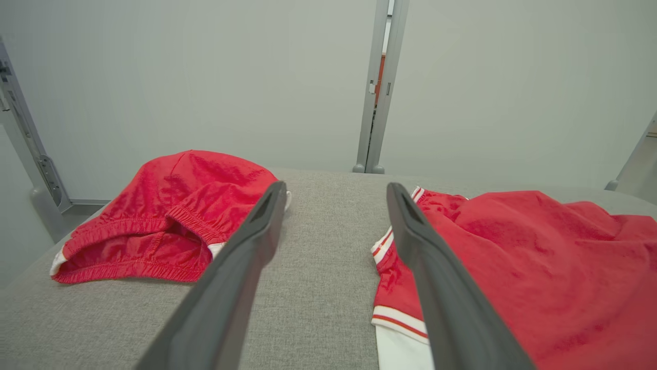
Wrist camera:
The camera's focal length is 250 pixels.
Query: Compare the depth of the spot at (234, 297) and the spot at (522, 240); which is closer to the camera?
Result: The spot at (234, 297).
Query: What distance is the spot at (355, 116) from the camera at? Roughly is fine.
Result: 76 cm.
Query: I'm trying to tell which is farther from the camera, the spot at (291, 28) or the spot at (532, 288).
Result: The spot at (291, 28).
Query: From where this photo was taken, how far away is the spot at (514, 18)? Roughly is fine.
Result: 65 cm.
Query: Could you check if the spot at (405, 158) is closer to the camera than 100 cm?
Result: Yes.
